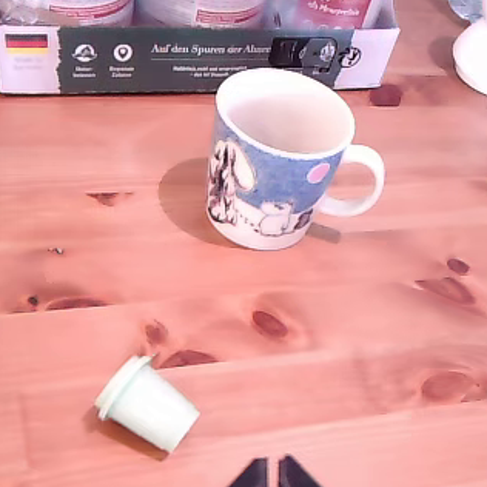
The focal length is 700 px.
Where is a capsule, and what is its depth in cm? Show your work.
Location: (147, 401)
Edge pixels: (113, 377), (185, 435)
Span in the image = sqrt((185 - 113)^2 + (435 - 377)^2) = 92 px
True span: about 4.4 cm
Depth = focal length * true span / span in the image = 700 * 4.4 / 92 = 33.5 cm
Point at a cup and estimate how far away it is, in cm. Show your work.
Location: (279, 157)
Edge pixels: (208, 159), (381, 159)
Span in the image = 381 - 208 = 173 px
True span: about 10.2 cm
Depth = focal length * true span / span in the image = 700 * 10.2 / 173 = 41.3 cm
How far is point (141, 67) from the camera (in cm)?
49.8
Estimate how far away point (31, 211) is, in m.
0.424
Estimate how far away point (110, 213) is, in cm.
43.6
